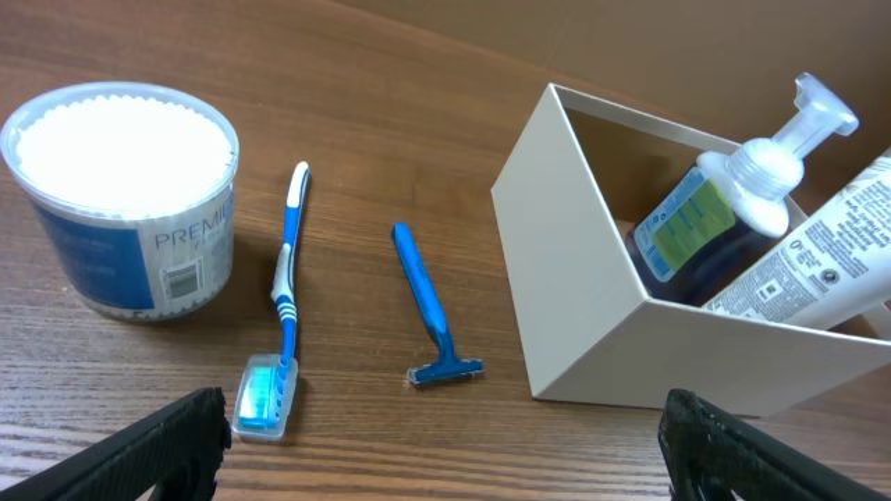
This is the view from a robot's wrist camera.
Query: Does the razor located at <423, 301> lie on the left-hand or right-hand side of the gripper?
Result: Left, no doubt.
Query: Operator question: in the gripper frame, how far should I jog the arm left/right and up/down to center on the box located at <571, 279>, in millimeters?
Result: The alignment correction needed for the box located at <571, 279> in the gripper's frame is 69 millimeters right and 49 millimeters down.
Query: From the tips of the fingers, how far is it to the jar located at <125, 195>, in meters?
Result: I'd put it at 0.155 meters.
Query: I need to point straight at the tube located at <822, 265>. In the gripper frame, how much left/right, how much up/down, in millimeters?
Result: Aligning the claw with the tube located at <822, 265> in the tool frame takes 207 millimeters right and 42 millimeters down.
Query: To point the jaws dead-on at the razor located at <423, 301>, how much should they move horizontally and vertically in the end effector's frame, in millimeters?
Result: The in-plane displacement from the gripper axis to the razor located at <423, 301> amounts to 13 millimeters left and 72 millimeters down.
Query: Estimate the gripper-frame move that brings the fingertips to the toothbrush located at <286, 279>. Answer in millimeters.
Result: Shift 88 millimeters left, 52 millimeters down and 148 millimeters forward.
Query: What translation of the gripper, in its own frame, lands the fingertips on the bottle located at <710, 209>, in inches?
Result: In the gripper frame, the offset from the fingertips to the bottle located at <710, 209> is 7.2 inches right, 1.5 inches down and 8.7 inches forward.
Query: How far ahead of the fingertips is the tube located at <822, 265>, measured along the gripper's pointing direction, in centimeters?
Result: Around 14.7 centimeters to go.
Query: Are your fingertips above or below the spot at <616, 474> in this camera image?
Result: The fingertips appear above the spot at <616, 474> in the camera image.
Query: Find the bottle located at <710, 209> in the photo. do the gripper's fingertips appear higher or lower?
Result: In the photo, the gripper's fingertips appear lower than the bottle located at <710, 209>.
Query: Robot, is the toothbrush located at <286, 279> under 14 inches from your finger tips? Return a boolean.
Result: True
